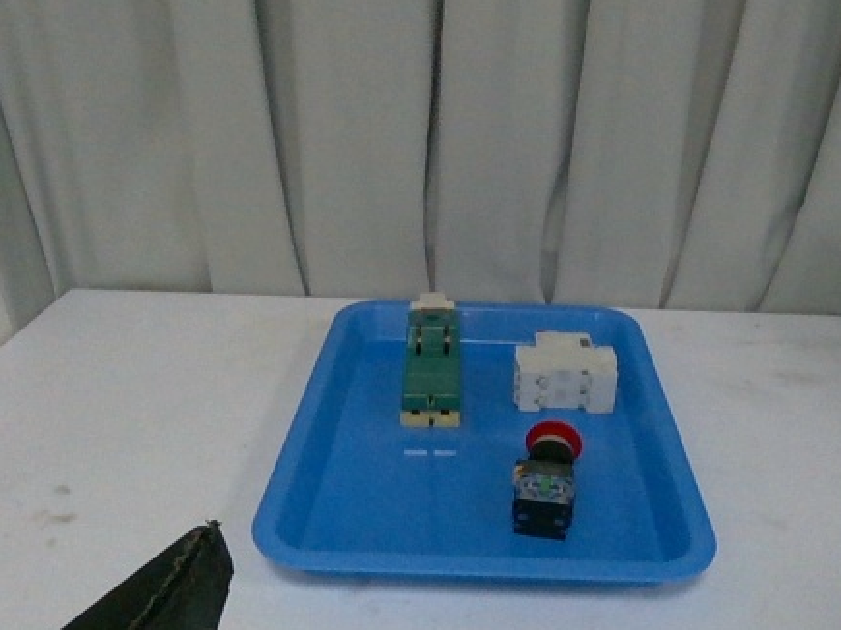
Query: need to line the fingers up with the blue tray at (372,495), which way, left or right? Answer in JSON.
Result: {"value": "left"}
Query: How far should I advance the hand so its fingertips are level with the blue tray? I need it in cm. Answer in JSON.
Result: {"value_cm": 31.9}
